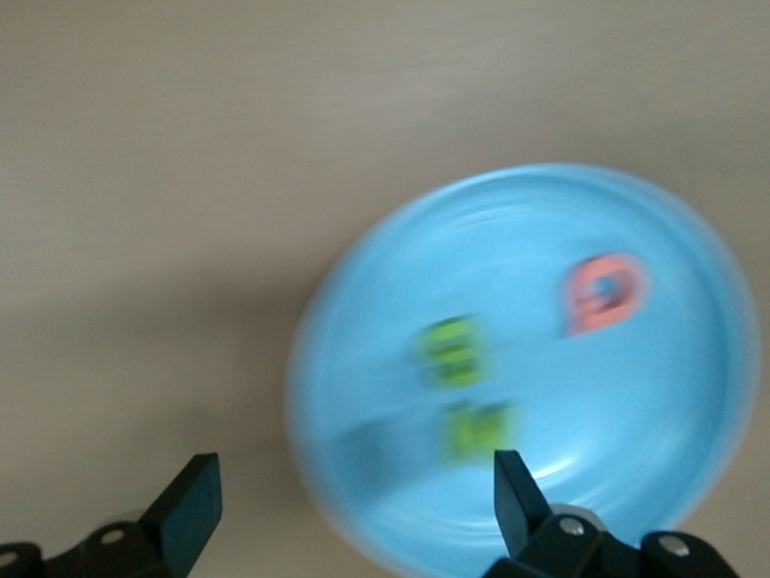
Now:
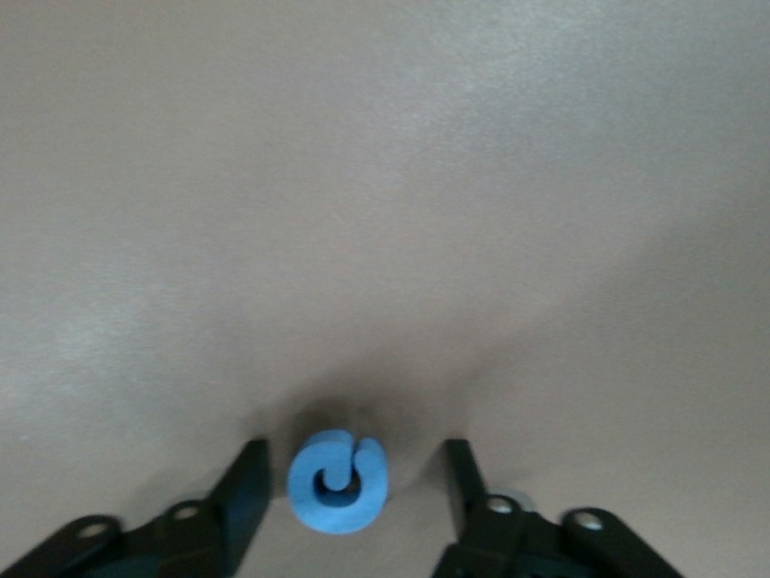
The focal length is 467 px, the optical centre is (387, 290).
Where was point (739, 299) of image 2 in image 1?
[18, 460]
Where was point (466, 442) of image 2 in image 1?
on the gripper
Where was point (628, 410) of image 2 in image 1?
out of view
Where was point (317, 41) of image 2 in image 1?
out of view
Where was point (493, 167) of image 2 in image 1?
out of view
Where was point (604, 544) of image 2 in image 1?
on the gripper
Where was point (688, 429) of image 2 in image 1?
out of view
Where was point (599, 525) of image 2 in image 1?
on the gripper
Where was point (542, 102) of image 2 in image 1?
out of view
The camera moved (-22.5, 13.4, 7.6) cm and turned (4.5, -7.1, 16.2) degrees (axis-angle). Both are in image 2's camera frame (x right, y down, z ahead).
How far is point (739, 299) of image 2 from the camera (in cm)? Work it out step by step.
Match in image 1: (18, 460)
Lens distortion: small
Without the rotation = (18, 460) rotated by (-4.5, 7.1, -16.2) degrees = (154, 573)
Shift in x = 154 - 739 = -585 px
Pixels from centre = 154 - 387 = -233 px
Depth = (focal length * move right - pixels from centre * move ahead) / shift = (467 * (-22.5) - (-233) * 7.6) / (-585) = (-10507.5 - (-1770.8)) / (-585) = -8736.7 / (-585) = 14.9 cm
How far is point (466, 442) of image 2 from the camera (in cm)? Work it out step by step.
Match in image 1: it moves with the camera, so can't triangulate
Depth: about 14.8 cm
